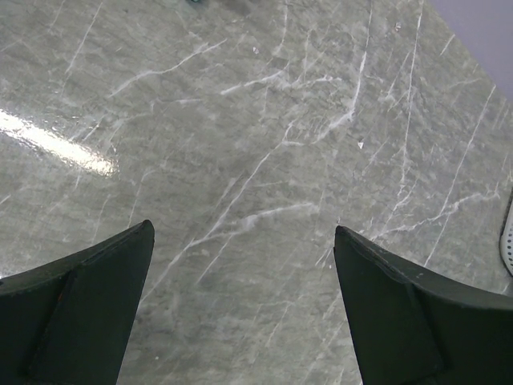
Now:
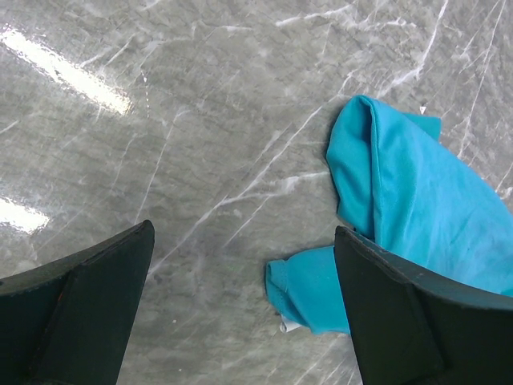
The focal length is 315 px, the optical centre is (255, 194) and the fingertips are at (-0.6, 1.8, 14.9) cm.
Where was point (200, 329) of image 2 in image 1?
[182, 363]
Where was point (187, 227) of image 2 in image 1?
[162, 269]
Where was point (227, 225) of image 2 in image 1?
[197, 264]
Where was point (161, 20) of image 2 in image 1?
[125, 102]
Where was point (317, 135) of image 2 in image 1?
[268, 178]
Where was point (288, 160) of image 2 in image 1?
[246, 202]
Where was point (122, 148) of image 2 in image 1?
[99, 208]
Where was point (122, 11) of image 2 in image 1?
[92, 100]
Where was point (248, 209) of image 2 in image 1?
[215, 248]
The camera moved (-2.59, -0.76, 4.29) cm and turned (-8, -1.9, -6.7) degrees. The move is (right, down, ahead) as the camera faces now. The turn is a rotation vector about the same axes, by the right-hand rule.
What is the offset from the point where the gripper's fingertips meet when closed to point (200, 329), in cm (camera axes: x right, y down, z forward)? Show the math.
Match in image 1: (182, 363)
Lens distortion: small
With the camera's turn undone = (182, 363) rotated by (8, 1.9, 6.7) degrees = (181, 301)
Shift in y = 301 - 329 = -28 px
Pixels from centre = 301 - 194 = 107 px
Depth = (focal length * move down - pixels from centre * move ahead) / shift = (315 * (-0.76) - 107 * 4.29) / (-28) = (-239.4 - 459.03) / (-28) = -698.43 / (-28) = 24.9 cm
Right of the camera = (x - centre x) * depth / focal length = (200 - 255) * 24.9 / 315 = -4.3 cm
Down from the camera = (y - centre y) * depth / focal length = (329 - 194) * 24.9 / 315 = 10.7 cm
Offset = (right, down, depth) - fingertips = (-4.3, 10.7, 24.9) - (-0.6, 1.8, 14.9) = (-3.7, 8.9, 10.0) cm
Would the fingertips close on that exact spot? no
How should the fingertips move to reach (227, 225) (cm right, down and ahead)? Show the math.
Match in image 1: (197, 264)
Lens distortion: small
With the camera's turn undone = (197, 264) rotated by (8, 1.9, 6.7) degrees = (204, 212)
Shift in x = 204 - 227 = -23 px
Pixels from centre = 204 - 255 = -51 px
Depth = (focal length * move right - pixels from centre * move ahead) / shift = (315 * (-2.59) - (-51) * 4.29) / (-23) = (-815.85 - (-218.79)) / (-23) = -597.06 / (-23) = 26.0 cm
Right of the camera = (x - centre x) * depth / focal length = (227 - 255) * 26.0 / 315 = -2.3 cm
Down from the camera = (y - centre y) * depth / focal length = (225 - 194) * 26.0 / 315 = 2.6 cm
Offset = (right, down, depth) - fingertips = (-2.3, 2.6, 26.0) - (-0.6, 1.8, 14.9) = (-1.7, 0.8, 11.1) cm
Would the fingertips close on that exact spot? no
